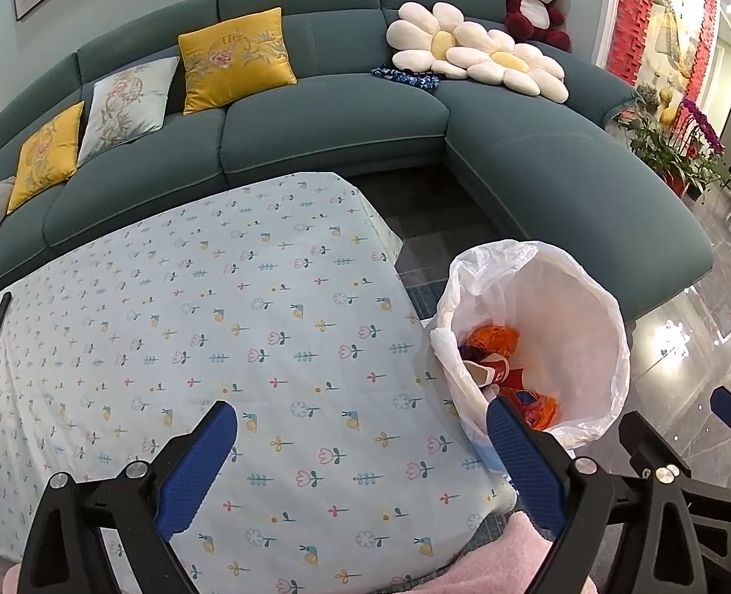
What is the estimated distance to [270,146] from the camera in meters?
0.79

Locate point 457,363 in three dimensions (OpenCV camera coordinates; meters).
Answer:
(0.083, 0.059, 0.278)

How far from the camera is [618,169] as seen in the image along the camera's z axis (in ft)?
2.11

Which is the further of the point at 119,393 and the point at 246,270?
the point at 246,270

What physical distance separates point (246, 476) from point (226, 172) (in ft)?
2.65

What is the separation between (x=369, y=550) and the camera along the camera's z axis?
0.21 metres

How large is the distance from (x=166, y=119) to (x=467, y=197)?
3.959 feet

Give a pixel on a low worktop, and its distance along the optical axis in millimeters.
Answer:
(264, 335), 339 millimeters

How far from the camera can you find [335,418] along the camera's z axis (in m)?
0.28

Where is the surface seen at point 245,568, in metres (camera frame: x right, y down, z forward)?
(-0.104, 0.237, 0.192)

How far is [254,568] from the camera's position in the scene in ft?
0.63

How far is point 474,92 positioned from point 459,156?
0.33 meters

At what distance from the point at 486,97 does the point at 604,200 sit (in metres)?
0.57

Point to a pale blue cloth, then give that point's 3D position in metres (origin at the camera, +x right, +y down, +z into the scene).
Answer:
(306,261), at (-0.075, -0.045, 0.401)

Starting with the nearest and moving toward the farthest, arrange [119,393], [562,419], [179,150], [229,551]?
[229,551] < [119,393] < [562,419] < [179,150]

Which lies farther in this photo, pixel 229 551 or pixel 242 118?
pixel 242 118

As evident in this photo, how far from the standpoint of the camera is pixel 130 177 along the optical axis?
2.368 ft

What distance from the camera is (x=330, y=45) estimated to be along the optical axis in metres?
1.02

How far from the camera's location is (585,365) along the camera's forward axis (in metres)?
0.36
